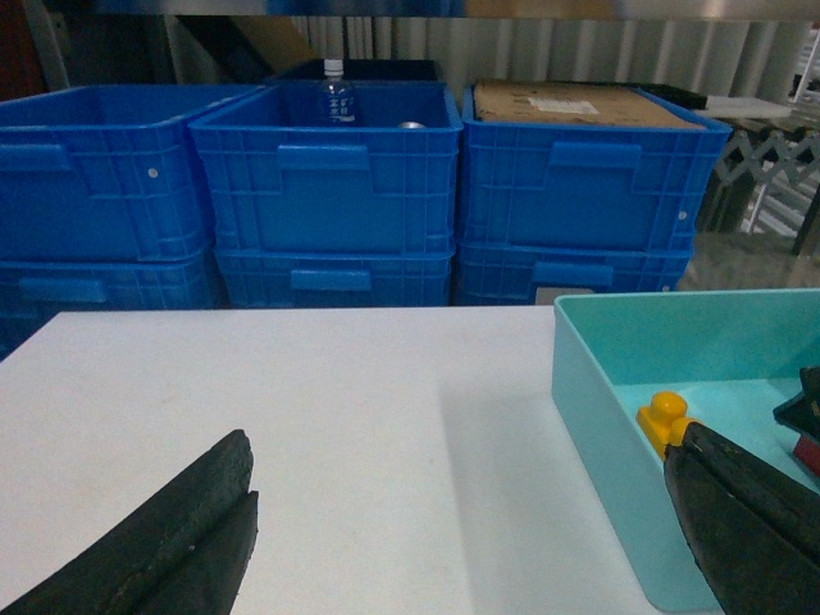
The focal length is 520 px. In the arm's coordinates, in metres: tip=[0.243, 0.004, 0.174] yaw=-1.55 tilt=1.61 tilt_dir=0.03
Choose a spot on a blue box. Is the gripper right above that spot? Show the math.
Blue box: pixel (602, 385)
Going straight down, the gripper lands: below the picture
Error right in the picture ≈ 0.115 m
Error up in the picture ≈ 0.220 m
Picture right, in the arm's axes = (cos(yaw), sin(yaw)) = (cos(-1.55), sin(-1.55)) = (0.021, -1.000)
Picture up, in the arm's axes = (-sin(yaw), cos(yaw)) = (1.000, 0.021)
Move = error right · picture right + error up · picture up = 0.115 · (0.021, -1.000) + 0.220 · (1.000, 0.021) = (0.222, -0.110) m
New position = tip + move = (0.243, 0.004) + (0.222, -0.110) = (0.465, -0.106) m
Distance to move = √(0.222² + (-0.110)²) = 0.248 m
Lined up (within 0.02 m)? 0.248 ≥ 0.02, so no
